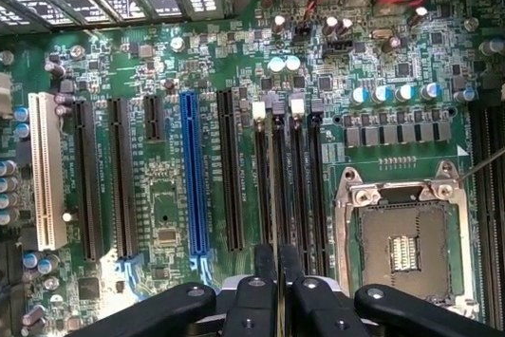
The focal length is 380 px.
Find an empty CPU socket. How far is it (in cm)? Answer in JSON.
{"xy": [407, 247], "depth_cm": 21.3}
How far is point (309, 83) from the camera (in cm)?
21.6
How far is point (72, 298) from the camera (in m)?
0.216
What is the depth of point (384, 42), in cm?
21.5
